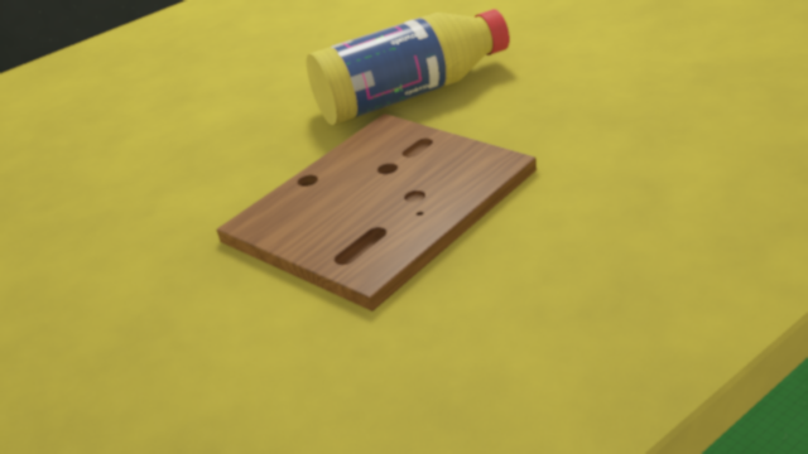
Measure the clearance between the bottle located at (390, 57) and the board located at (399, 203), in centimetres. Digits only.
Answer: 1.0
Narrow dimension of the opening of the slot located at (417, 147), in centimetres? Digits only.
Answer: 1.1
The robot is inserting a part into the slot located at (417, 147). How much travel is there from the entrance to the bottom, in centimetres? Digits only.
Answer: 0.4
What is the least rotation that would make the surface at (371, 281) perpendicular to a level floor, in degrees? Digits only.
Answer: 90
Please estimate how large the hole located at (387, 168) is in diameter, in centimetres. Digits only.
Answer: 1.3
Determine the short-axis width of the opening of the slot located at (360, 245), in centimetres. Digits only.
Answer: 1.2
